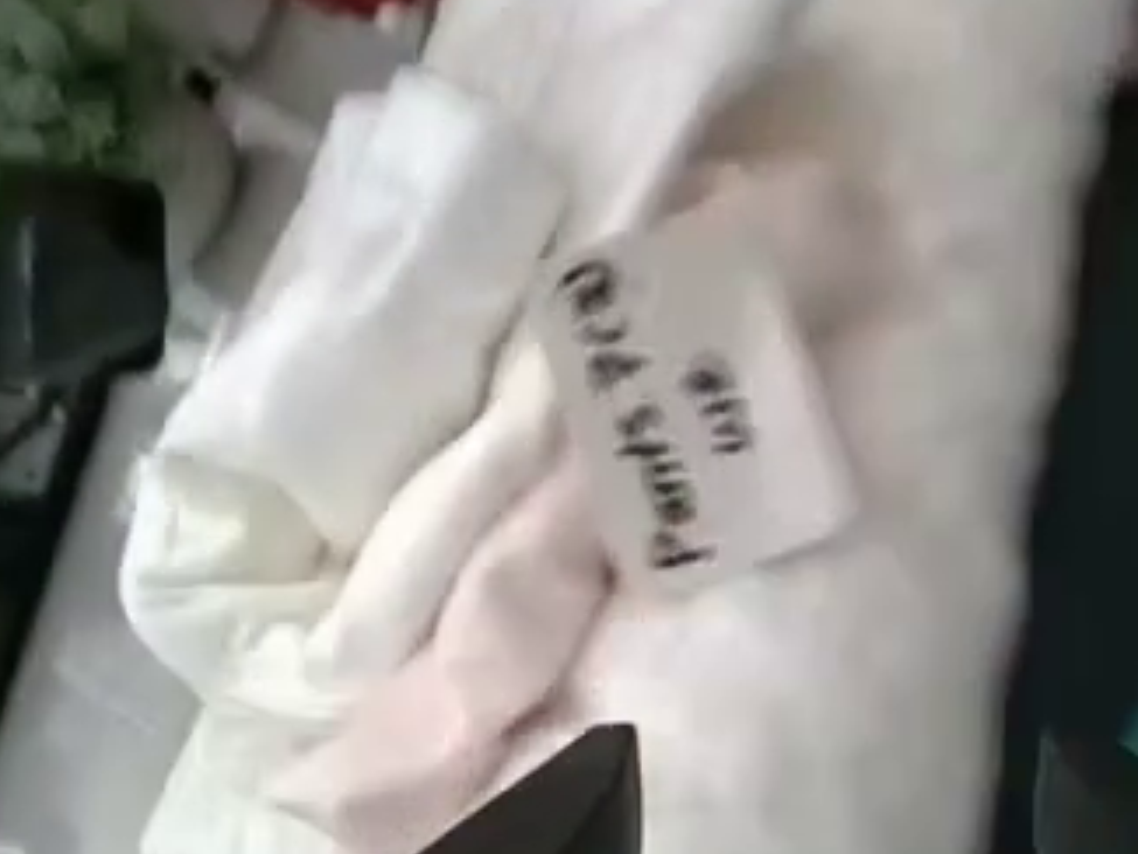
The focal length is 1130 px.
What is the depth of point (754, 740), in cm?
17.6
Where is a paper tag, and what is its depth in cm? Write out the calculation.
Pixel: (698, 425)
Edges: (631, 235), (751, 568)
Span in the image = sqrt((751 - 631)^2 + (568 - 235)^2) = 354 px
Actual span: about 5.7 cm
Depth = focal length * actual span / span in the image = 1130 * 5.7 / 354 = 18.2 cm
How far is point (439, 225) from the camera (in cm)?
20.8
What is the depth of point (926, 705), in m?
0.184
